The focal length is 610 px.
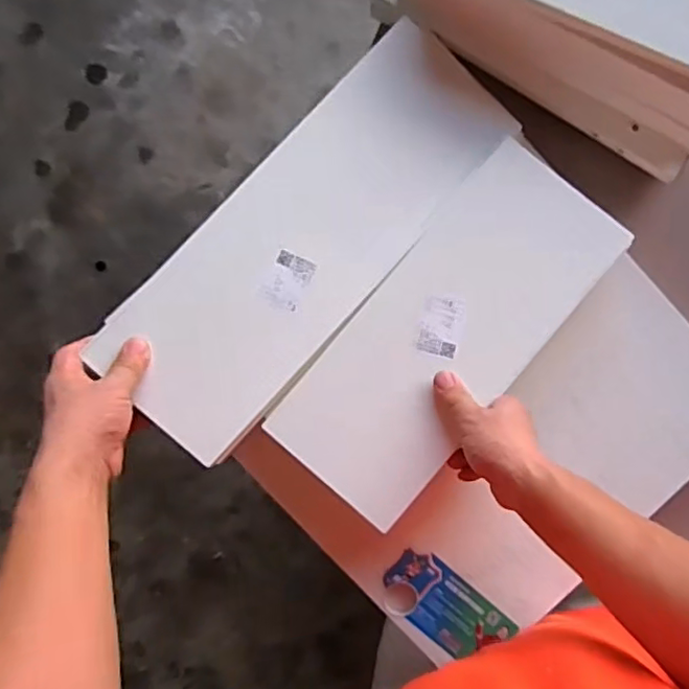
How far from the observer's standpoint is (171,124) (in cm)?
153.7

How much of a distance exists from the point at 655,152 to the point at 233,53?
118.8 centimetres

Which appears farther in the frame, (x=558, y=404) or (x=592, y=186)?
(x=592, y=186)

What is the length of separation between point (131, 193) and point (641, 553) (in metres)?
1.433

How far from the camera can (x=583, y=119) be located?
656 mm

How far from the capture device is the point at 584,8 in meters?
0.551

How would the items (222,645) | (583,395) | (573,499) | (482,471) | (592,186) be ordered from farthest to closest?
1. (222,645)
2. (592,186)
3. (583,395)
4. (482,471)
5. (573,499)

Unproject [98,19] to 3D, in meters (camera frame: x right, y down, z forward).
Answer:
(-0.552, -0.752, 1.681)

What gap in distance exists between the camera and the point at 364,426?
0.581 m

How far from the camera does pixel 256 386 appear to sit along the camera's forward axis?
24.18 inches

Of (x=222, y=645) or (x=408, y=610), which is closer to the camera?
(x=408, y=610)

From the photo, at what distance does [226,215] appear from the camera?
2.030 feet

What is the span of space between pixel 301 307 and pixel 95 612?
0.302 metres

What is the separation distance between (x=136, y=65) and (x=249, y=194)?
106.4 cm

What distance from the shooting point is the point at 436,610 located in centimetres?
61.9

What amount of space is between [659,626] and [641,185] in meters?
0.488

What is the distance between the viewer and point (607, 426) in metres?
0.613

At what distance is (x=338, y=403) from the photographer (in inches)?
23.17

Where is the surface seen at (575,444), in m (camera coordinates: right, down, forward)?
(0.248, 0.108, 0.613)

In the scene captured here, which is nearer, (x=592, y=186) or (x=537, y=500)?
(x=537, y=500)

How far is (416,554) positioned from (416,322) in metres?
0.247

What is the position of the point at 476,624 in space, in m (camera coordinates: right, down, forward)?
(0.140, 0.300, 0.609)

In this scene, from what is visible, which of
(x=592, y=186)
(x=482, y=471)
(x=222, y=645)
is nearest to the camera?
(x=482, y=471)
